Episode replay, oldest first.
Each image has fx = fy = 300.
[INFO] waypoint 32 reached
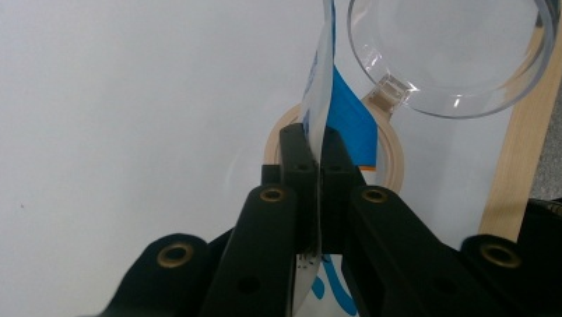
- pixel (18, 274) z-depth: 26 cm.
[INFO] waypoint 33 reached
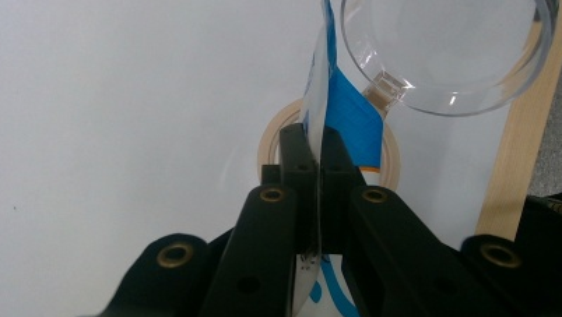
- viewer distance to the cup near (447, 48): 27 cm.
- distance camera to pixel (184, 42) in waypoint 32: 29 cm.
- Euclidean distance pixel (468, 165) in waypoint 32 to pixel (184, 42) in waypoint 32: 28 cm.
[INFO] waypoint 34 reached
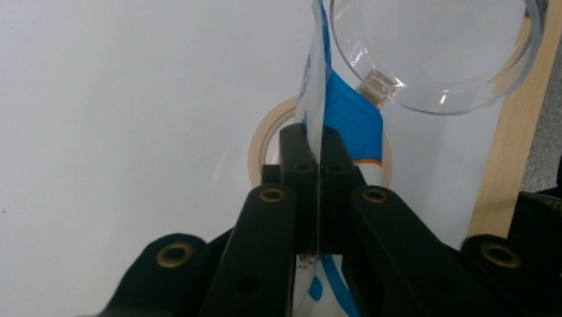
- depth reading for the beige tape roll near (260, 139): 17 cm.
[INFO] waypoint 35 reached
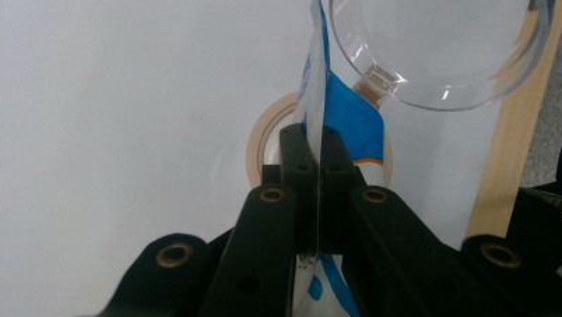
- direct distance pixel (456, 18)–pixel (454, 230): 19 cm.
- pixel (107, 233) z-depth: 25 cm.
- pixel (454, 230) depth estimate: 25 cm.
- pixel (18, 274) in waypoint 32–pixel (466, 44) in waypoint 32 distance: 44 cm.
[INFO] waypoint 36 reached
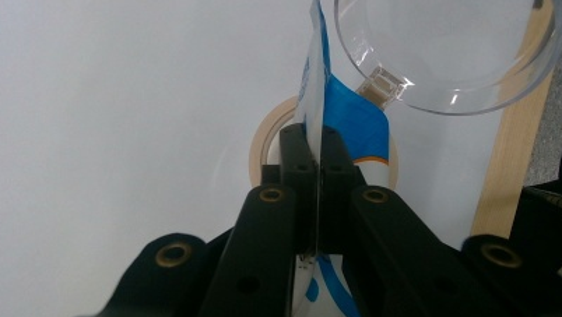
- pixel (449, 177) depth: 25 cm.
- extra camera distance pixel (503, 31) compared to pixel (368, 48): 13 cm.
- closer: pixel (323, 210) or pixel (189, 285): Pixel (189, 285).
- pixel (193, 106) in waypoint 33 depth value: 27 cm.
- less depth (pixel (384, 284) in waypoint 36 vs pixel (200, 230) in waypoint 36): Pixel (384, 284) in waypoint 36.
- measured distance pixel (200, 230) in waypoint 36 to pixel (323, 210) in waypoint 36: 18 cm.
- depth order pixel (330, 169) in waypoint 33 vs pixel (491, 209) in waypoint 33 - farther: Pixel (491, 209) in waypoint 33.
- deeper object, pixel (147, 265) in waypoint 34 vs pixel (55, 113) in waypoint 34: Pixel (55, 113) in waypoint 34.
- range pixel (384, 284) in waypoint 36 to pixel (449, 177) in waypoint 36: 23 cm.
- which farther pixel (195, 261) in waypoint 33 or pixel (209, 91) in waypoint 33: Pixel (209, 91) in waypoint 33.
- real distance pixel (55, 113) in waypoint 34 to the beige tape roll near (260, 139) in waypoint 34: 22 cm.
